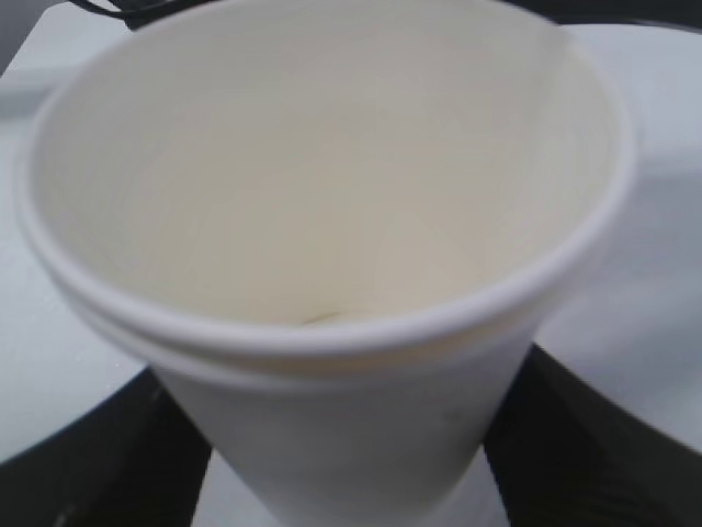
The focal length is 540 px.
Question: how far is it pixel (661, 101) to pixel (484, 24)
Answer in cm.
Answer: 32.5

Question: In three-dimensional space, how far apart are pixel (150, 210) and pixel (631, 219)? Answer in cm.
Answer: 22.9

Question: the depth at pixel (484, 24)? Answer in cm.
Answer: 8.3

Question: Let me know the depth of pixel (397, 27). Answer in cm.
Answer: 9.2

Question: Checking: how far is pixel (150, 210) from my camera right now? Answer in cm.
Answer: 8.9

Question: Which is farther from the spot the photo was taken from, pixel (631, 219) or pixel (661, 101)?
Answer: pixel (661, 101)

